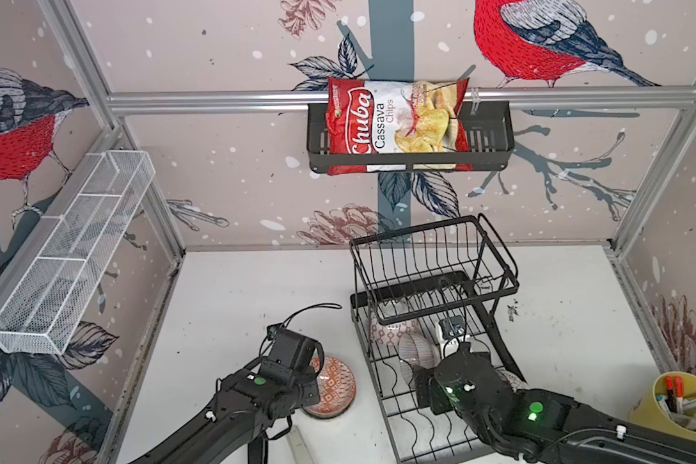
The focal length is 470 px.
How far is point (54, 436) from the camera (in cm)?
82.1
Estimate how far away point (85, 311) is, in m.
0.72
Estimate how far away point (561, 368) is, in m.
1.01
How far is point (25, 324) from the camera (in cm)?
69.5
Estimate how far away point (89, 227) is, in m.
0.84
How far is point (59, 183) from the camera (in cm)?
85.1
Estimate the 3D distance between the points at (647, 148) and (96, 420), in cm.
132.3
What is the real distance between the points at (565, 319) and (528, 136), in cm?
42.9
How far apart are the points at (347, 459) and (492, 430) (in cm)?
39.5
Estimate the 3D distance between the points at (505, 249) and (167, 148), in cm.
77.8
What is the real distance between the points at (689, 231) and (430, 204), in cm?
57.6
